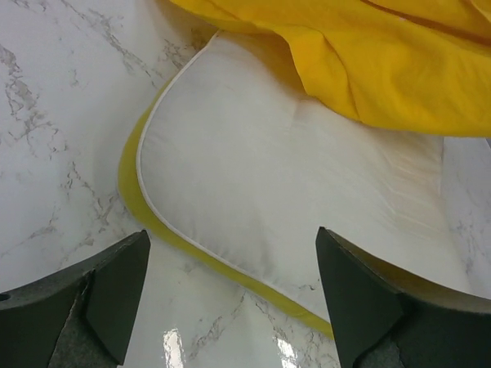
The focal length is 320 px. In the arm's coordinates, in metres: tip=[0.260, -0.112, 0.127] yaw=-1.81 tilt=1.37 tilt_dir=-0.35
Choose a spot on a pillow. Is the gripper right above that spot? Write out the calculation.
Pillow: pixel (244, 165)
Spot straight below the gripper: (159, 285)
Offset right in the image ≈ 0.033 m
Offset up in the image ≈ 0.074 m
Image right, in the arm's axes = (cos(yaw), sin(yaw)) = (cos(-1.81), sin(-1.81)) = (-0.237, -0.972)
Image up, in the arm's axes = (-sin(yaw), cos(yaw)) = (0.972, -0.237)
Move = offset right · image right + offset up · image up = 0.033 · (-0.237, -0.972) + 0.074 · (0.972, -0.237) = (0.064, -0.050) m
Target = tip + move = (0.260, -0.112) + (0.064, -0.050) = (0.324, -0.162) m
Distance to move = √(0.064² + (-0.050)²) = 0.081 m
Lined up (within 0.02 m)? 0.081 ≥ 0.02, so no
